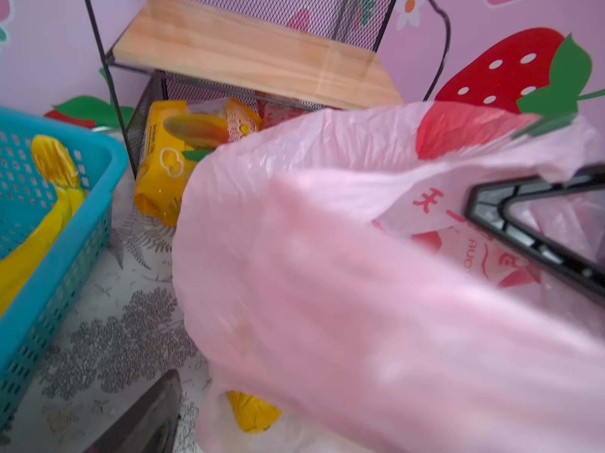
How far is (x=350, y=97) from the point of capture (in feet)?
0.90

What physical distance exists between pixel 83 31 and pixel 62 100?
0.09m

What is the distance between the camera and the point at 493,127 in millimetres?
119

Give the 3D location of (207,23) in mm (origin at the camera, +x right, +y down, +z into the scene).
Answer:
(-104, -206, 278)

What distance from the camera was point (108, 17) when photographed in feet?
1.06

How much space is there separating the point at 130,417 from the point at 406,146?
148 mm

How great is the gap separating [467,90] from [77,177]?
549 mm

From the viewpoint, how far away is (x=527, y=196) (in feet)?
0.38

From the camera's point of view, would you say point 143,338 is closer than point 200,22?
Yes

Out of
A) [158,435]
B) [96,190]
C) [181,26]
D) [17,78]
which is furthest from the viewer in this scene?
[17,78]

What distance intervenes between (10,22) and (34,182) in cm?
18.1

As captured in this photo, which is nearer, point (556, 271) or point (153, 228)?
point (556, 271)

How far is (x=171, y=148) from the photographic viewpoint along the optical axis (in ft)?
0.91

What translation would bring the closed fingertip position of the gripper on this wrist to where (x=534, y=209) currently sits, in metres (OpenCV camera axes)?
(0.107, -0.061, 0.026)

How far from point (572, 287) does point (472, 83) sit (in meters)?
0.43

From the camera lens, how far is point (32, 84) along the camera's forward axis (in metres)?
0.31

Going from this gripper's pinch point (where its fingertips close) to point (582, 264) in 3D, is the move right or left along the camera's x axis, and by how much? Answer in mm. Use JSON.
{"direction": "right", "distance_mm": 116}

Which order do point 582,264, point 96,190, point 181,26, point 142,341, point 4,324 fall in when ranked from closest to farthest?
point 582,264
point 4,324
point 96,190
point 142,341
point 181,26

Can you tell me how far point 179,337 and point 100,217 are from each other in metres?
0.13

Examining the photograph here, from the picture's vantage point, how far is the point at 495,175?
0.396 feet

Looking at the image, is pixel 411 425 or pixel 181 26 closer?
pixel 411 425

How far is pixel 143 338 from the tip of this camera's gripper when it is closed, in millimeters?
213

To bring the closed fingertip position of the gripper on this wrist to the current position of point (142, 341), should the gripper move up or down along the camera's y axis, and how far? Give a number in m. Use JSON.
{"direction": "down", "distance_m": 0.051}

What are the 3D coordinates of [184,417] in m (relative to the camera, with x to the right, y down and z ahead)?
(-0.105, 0.159, 0.211)

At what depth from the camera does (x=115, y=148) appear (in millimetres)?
223

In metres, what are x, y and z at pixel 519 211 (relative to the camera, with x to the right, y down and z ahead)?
(0.095, -0.006, 0.119)

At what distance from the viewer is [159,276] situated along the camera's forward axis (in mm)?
273
